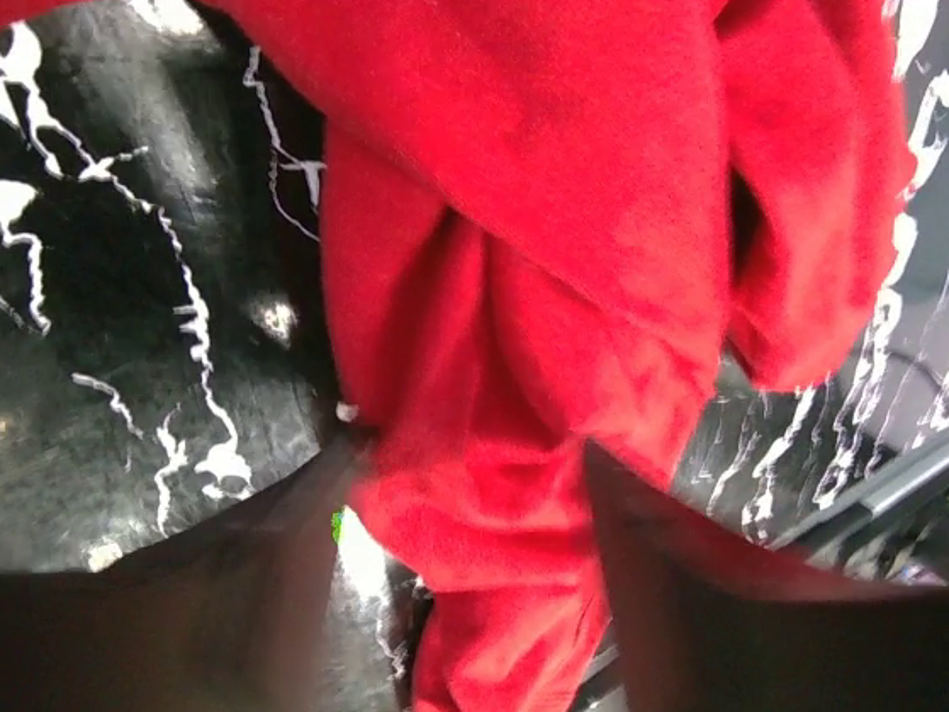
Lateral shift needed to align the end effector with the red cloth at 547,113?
Right 13 mm
